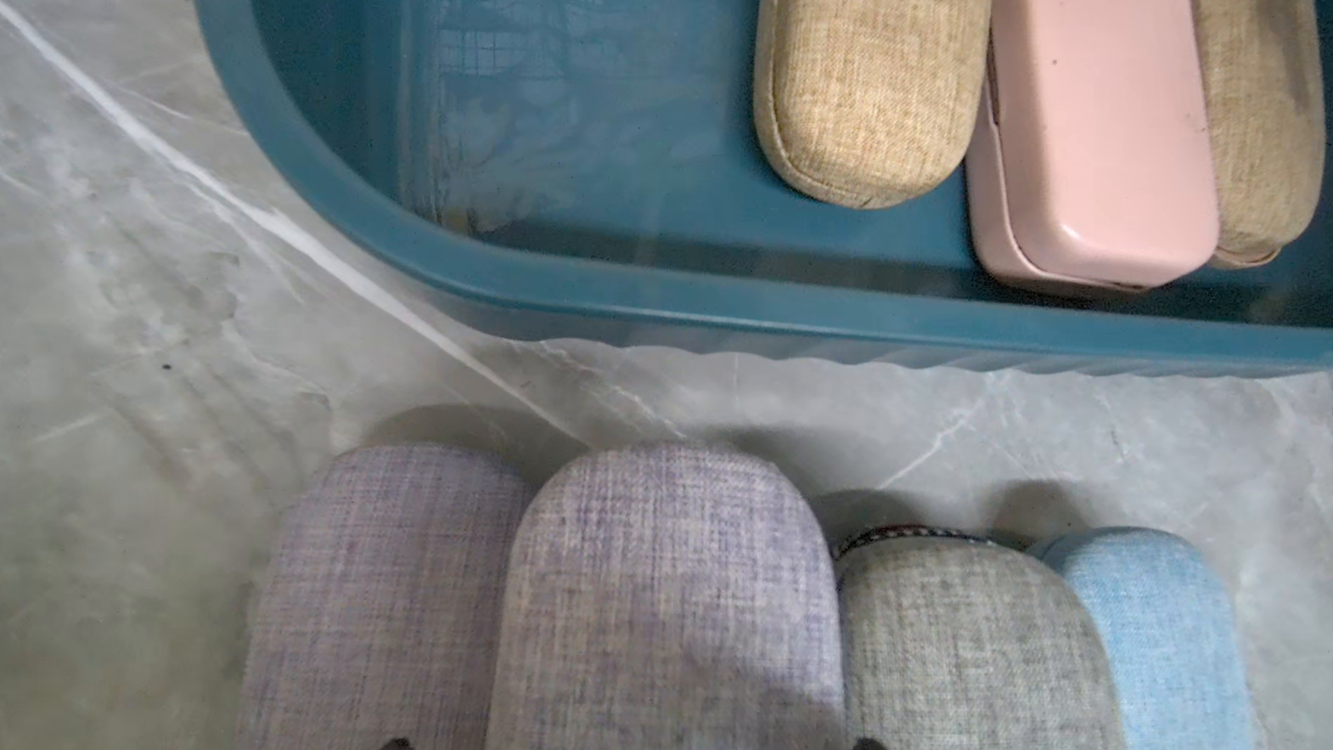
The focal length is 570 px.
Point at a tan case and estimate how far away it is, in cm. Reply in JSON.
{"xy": [872, 21], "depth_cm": 15.2}
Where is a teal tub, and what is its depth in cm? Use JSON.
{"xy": [498, 106], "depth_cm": 16.3}
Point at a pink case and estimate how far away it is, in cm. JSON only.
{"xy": [1087, 159], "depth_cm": 16.8}
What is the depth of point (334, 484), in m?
0.122
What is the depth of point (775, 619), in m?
0.093
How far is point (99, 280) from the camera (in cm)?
14.0
